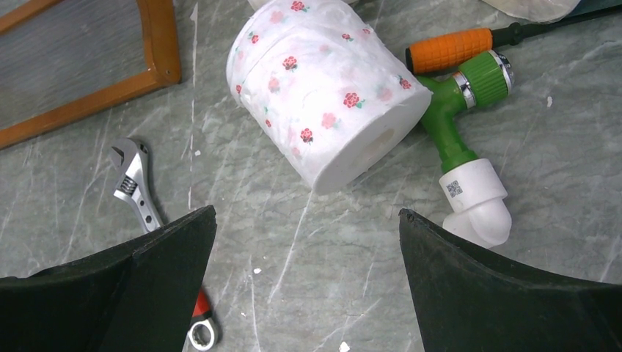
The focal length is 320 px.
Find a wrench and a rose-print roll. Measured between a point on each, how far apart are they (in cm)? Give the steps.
Wrench: pixel (128, 153), depth ≈ 36.1 cm
Rose-print roll: pixel (335, 99), depth ≈ 19.2 cm
Offset in the image plane ≈ 22.7 cm
Depth offset = 36.1 - 19.2 = 16.9 cm
Straight-line distance = √(offset in the image plane² + depth offset²) = √(22.7² + 16.9²) = 28.3 cm
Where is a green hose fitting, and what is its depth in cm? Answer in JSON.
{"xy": [478, 86], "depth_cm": 23.1}
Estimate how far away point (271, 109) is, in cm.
21.8
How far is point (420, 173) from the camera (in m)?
0.272
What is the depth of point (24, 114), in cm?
43.3
